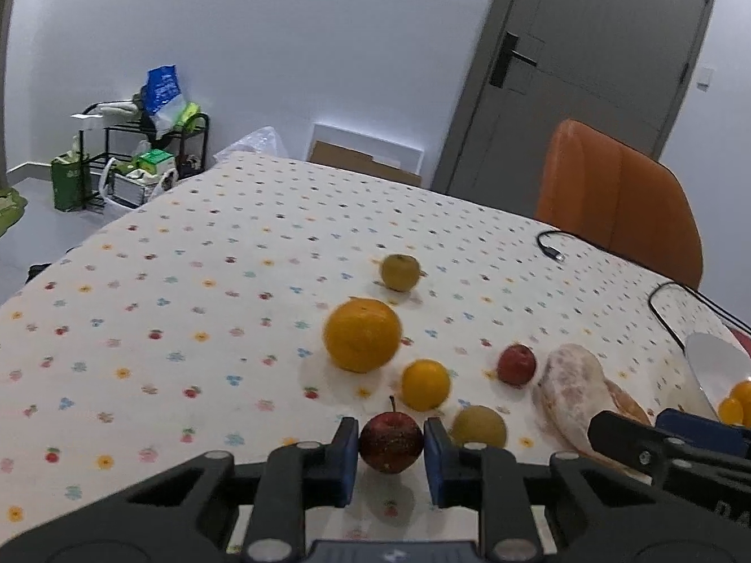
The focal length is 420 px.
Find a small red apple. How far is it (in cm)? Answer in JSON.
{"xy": [517, 365], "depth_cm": 23.7}
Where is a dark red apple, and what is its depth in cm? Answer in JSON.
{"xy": [391, 441], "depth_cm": 13.8}
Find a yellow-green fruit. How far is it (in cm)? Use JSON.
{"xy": [478, 427], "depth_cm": 18.1}
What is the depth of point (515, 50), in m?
1.304
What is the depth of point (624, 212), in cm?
67.6
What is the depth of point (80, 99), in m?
1.450
